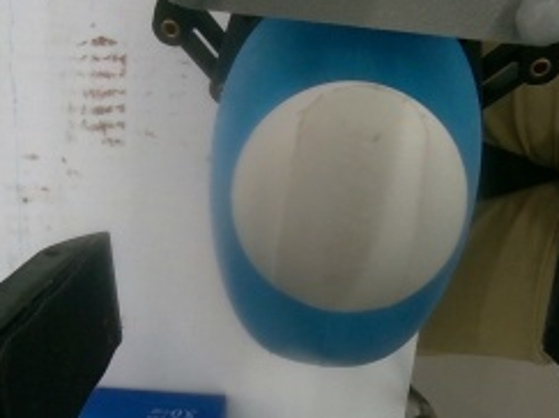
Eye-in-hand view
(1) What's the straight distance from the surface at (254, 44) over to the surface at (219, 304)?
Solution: 26.8 cm
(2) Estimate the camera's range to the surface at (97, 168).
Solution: 35.1 cm
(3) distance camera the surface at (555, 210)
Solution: 48.6 cm
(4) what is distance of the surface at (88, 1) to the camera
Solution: 33.0 cm
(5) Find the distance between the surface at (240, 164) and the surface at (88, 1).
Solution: 27.5 cm
